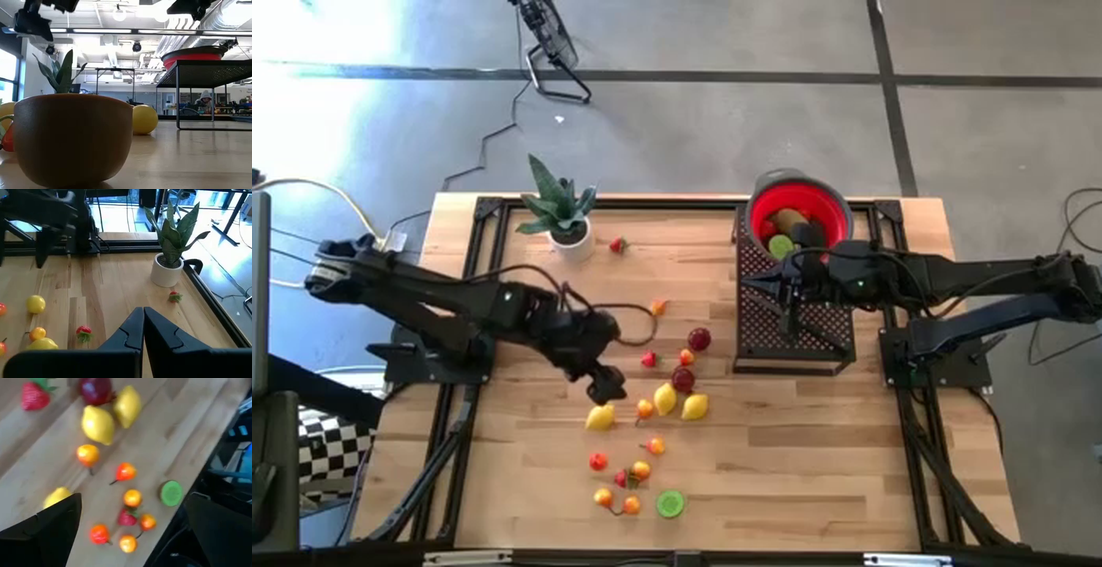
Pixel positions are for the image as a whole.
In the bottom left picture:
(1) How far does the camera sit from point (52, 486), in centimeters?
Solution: 24.1 centimeters
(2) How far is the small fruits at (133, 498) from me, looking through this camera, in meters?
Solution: 0.296 meters
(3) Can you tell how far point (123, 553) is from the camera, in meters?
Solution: 0.331 meters
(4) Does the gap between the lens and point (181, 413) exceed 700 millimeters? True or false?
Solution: False
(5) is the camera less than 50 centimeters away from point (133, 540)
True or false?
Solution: True
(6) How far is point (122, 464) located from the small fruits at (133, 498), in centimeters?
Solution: 6.2 centimeters
